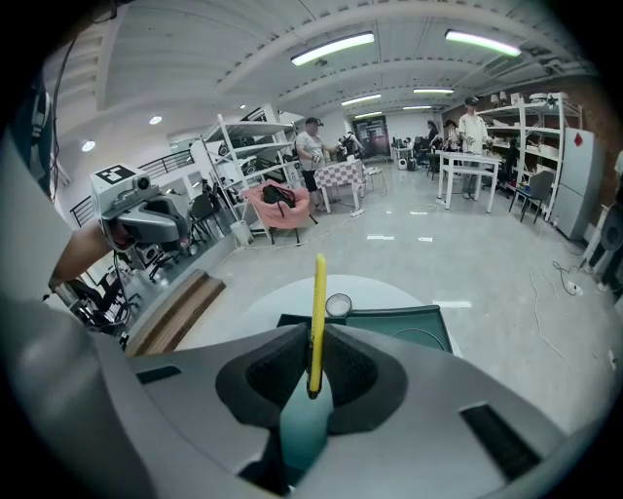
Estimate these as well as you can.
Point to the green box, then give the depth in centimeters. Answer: (388, 323), 21 cm
